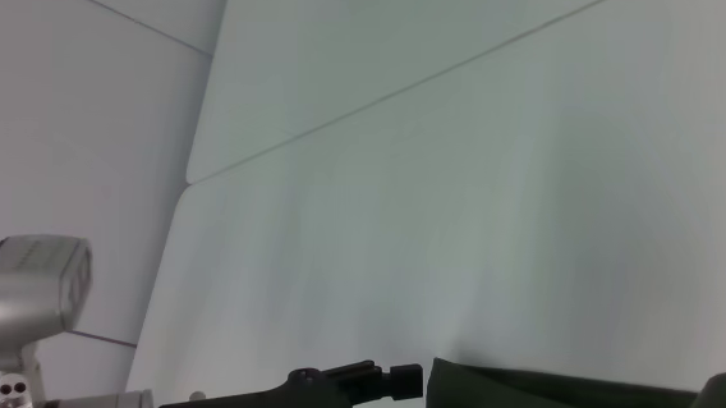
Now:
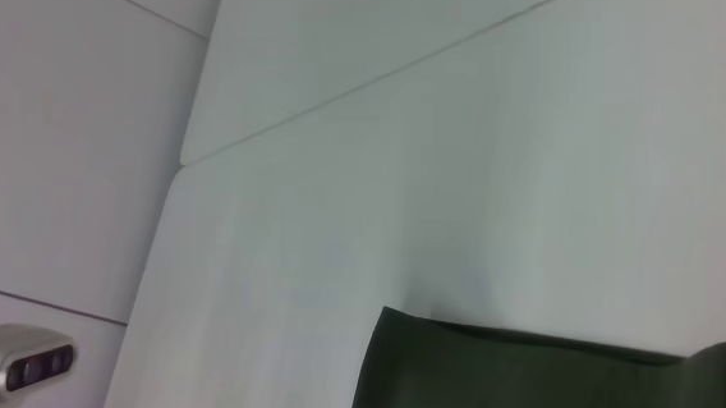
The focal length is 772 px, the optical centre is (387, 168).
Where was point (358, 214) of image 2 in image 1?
[372, 234]
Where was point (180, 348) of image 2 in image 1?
[193, 370]
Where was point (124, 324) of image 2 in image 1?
[134, 345]
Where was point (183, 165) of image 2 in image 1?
[189, 184]
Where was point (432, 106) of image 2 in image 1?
[445, 125]
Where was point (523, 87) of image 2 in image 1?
[539, 106]
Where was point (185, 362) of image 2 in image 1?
[199, 385]
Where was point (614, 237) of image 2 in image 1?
[641, 260]
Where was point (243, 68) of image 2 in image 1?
[248, 85]
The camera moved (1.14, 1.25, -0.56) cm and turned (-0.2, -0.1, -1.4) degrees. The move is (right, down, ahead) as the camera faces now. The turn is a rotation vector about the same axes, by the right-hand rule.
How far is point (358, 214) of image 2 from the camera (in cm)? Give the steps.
In image 1: (372, 234)
Lens distortion: small
Without the rotation = (372, 234) rotated by (0.2, 0.1, 1.4) degrees = (372, 231)
Disparity in y = 231 - 214 = 17 px
Pixels from centre = 231 - 168 = 63 px
Depth = (focal length · move down - pixels from centre · move ahead) / disparity = (772 · 1.25 - 63 · (-0.56)) / 17 = (965 - (-35.28)) / 17 = 1000.28 / 17 = 58.8 cm
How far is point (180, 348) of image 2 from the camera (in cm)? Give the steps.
In image 1: (193, 370)
Lens distortion: small
Without the rotation = (193, 370) rotated by (0.2, 0.1, 1.4) degrees = (190, 362)
Disparity in y = 362 - 348 = 14 px
Pixels from centre = 362 - 168 = 194 px
Depth = (focal length · move down - pixels from centre · move ahead) / disparity = (772 · 1.25 - 194 · (-0.56)) / 14 = (965 - (-108.64)) / 14 = 1073.64 / 14 = 76.7 cm
